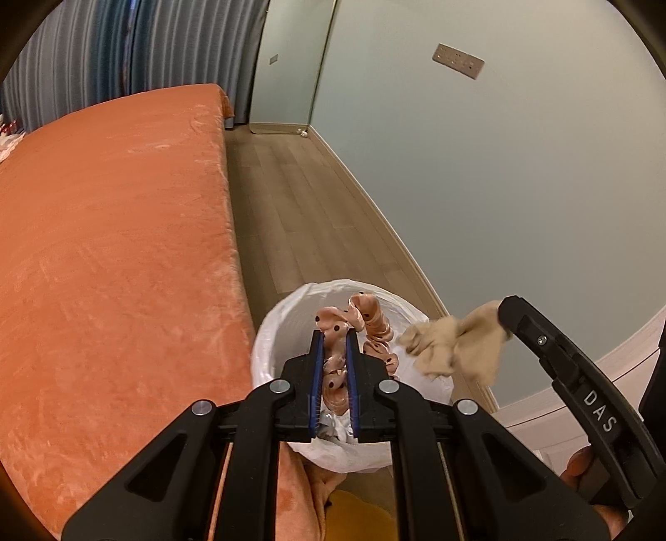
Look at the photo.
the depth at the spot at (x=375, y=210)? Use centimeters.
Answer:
132.0 cm
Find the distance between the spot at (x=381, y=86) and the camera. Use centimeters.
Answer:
107.3 cm
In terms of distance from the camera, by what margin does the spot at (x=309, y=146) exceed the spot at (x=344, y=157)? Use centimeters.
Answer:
23.6 cm
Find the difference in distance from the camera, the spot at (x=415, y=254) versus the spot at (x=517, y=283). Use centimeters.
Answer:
43.5 cm
